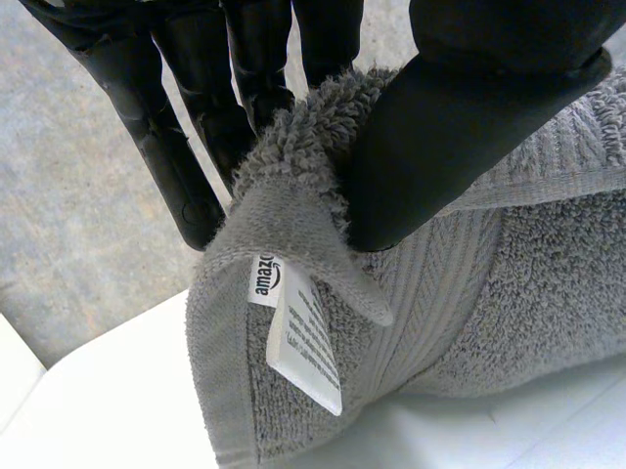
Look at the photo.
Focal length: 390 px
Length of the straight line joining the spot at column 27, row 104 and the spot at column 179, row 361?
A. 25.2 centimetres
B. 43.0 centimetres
B. 43.0 centimetres

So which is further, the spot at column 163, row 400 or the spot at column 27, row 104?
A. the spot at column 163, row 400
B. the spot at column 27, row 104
B. the spot at column 27, row 104

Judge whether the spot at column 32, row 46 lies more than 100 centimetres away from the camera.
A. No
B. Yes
A. No

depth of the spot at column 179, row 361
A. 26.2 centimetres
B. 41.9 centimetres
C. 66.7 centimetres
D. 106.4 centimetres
B. 41.9 centimetres

